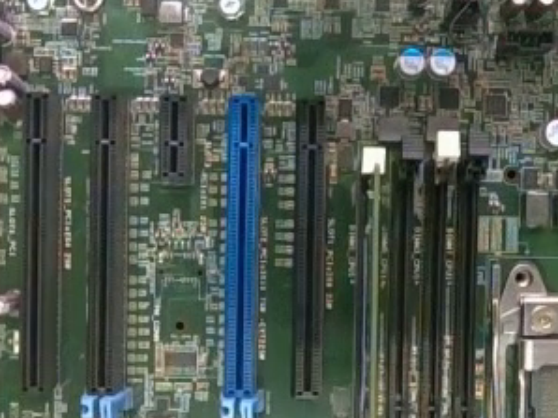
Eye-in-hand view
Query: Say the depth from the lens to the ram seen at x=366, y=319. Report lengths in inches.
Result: 9.0 inches
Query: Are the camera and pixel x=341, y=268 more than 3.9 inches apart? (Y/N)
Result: Y
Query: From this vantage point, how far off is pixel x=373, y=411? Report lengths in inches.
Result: 8.9 inches
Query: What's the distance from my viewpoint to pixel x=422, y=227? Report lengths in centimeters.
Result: 22.9 centimeters
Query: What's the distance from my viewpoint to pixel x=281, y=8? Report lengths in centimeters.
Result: 23.6 centimeters
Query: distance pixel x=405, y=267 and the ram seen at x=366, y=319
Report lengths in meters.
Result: 0.021 meters
